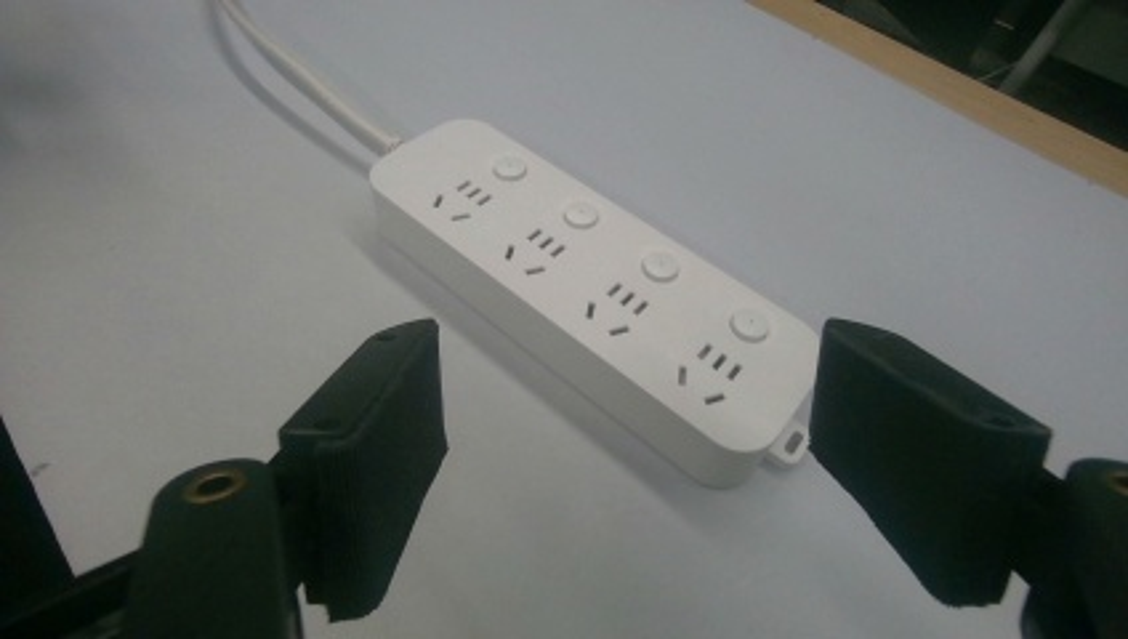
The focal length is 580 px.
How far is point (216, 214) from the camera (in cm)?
27.2
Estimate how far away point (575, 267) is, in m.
0.230
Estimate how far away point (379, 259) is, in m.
0.264
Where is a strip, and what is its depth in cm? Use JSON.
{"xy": [599, 286], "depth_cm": 22.6}
